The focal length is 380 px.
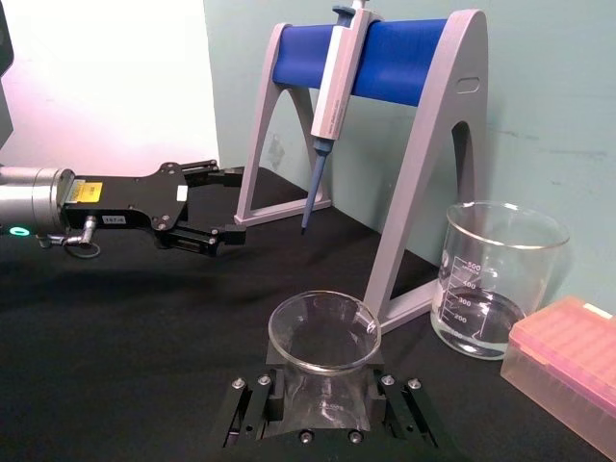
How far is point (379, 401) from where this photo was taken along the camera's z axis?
0.14m

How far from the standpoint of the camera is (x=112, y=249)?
49.8cm

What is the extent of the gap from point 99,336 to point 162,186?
6.01 inches

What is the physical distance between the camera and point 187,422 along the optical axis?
27.3 cm

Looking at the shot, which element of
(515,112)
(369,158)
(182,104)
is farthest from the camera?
(182,104)

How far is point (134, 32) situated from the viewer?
87.6cm

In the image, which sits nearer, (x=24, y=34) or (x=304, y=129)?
(x=304, y=129)

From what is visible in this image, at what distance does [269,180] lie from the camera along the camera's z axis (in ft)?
2.50

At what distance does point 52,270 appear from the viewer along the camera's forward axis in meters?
0.45

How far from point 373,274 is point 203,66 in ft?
2.75

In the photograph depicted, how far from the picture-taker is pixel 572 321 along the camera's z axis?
11.81 inches

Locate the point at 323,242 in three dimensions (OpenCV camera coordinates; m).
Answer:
(0.025, 0.015, 0.529)

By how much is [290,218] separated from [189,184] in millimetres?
249

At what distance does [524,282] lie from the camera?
0.30 metres

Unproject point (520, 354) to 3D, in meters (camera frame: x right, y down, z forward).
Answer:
(0.168, 0.097, 0.295)

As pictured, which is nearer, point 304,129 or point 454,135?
point 454,135

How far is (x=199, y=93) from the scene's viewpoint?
3.256 feet

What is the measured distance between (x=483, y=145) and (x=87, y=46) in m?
0.90

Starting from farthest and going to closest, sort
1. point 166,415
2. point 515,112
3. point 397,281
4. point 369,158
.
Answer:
point 369,158 > point 397,281 > point 515,112 > point 166,415

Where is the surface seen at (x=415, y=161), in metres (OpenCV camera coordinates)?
(0.089, -0.057, 0.308)

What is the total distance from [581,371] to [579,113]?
0.664 feet

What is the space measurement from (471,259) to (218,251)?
1.029 ft
